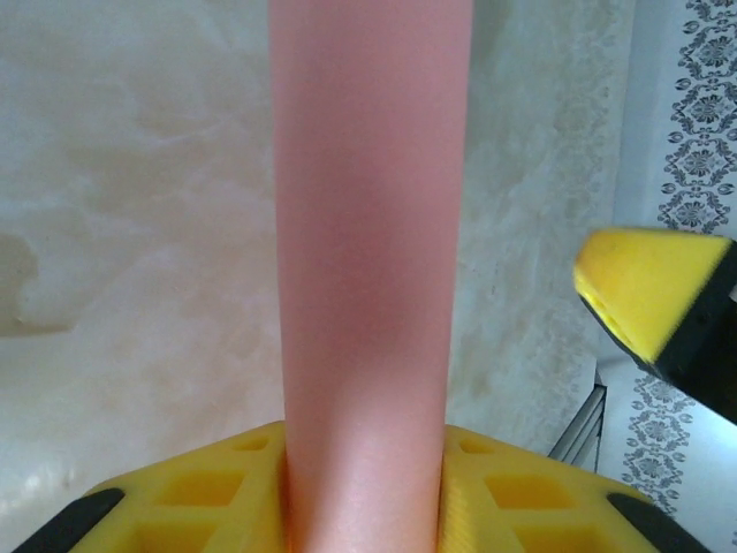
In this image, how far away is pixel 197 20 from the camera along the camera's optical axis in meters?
0.123

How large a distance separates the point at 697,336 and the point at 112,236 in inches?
8.55

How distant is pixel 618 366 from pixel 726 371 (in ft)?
1.687

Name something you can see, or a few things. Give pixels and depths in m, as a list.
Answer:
- paper (369, 288): 0.056 m

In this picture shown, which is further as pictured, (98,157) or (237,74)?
(237,74)

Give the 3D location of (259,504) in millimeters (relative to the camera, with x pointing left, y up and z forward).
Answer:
(14, -31, 61)

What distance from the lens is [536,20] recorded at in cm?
28.9

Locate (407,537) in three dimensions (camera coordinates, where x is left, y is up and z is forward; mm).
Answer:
(-7, -39, 69)

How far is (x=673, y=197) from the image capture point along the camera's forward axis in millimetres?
546

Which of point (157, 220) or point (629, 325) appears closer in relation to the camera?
point (157, 220)

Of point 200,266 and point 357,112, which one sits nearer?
point 357,112

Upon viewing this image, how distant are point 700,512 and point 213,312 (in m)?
0.751

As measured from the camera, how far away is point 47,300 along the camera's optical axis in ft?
0.346

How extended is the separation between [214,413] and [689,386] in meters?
0.190

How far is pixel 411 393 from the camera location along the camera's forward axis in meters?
0.061

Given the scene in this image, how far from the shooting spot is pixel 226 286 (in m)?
0.142

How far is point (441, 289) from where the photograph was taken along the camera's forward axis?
2.40 inches

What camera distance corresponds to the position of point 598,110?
42.3cm
